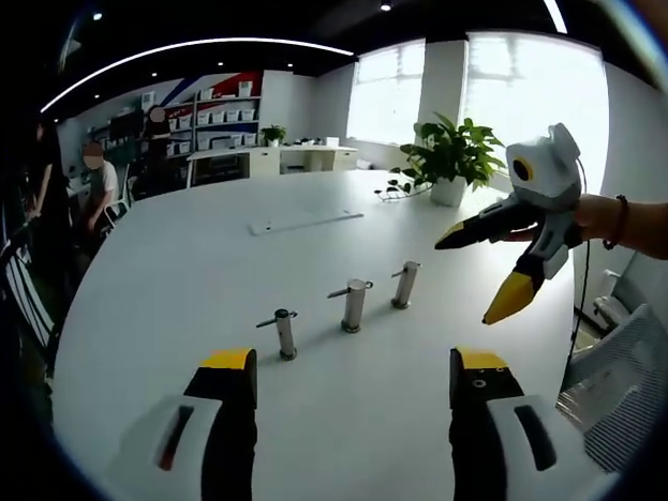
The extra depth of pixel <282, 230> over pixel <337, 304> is 19.2 centimetres.
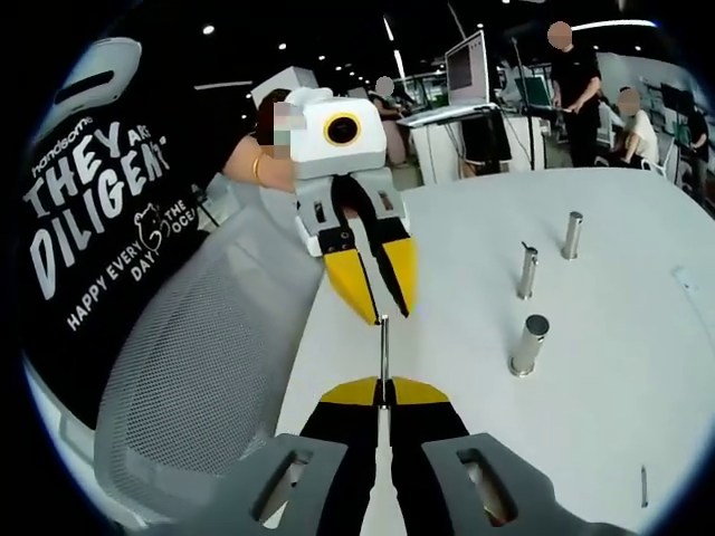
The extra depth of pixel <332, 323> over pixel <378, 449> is 13.3 centimetres.
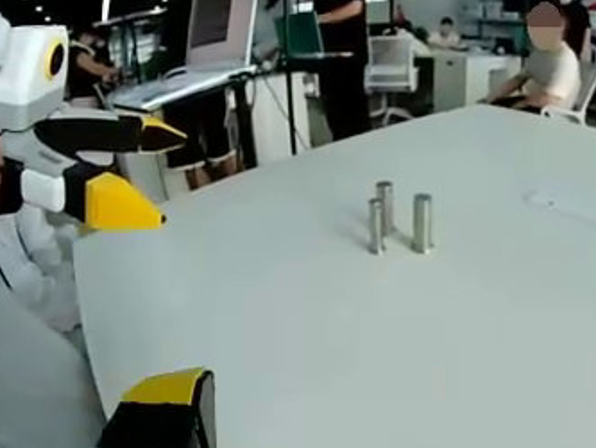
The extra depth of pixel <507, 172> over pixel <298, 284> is 18.4 centimetres.
